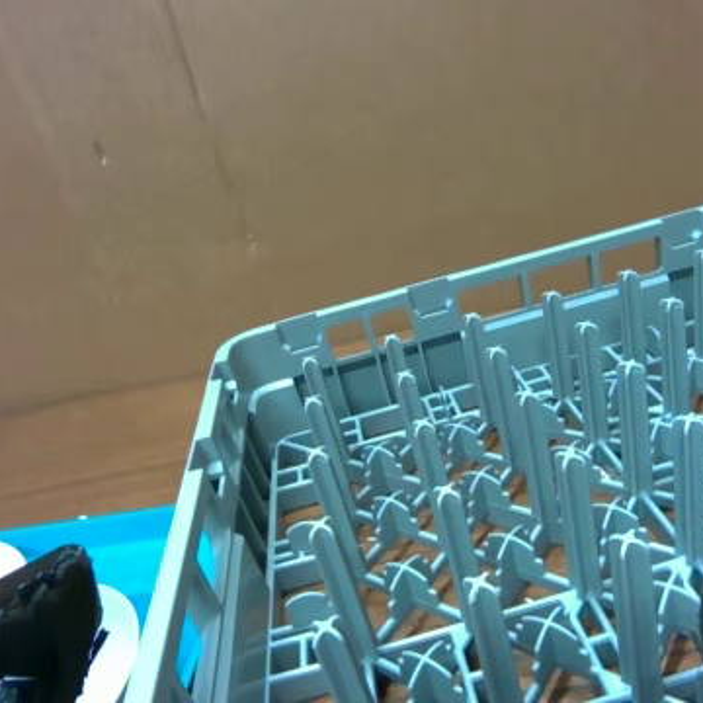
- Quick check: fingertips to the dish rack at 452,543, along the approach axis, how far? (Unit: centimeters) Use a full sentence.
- Moving straight along its axis, the tool tip reaches the level of the dish rack at 452,543 after 12.9 cm.
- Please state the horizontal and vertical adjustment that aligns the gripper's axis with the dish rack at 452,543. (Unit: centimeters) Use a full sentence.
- The sideways and vertical offset from the gripper's axis to the dish rack at 452,543 is 2.2 cm to the right and 10.7 cm down.
